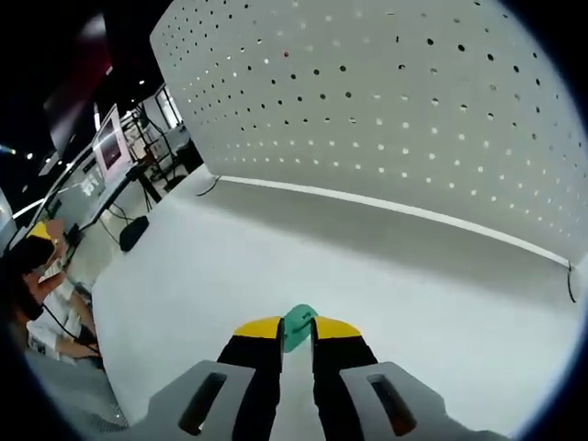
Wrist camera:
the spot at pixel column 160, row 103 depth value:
386.6 centimetres
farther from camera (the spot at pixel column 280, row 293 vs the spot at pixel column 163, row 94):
the spot at pixel column 163, row 94
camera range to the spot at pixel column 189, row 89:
21.7 centimetres
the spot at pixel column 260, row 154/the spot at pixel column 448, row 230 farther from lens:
the spot at pixel column 260, row 154
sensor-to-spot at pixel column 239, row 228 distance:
25.3 centimetres
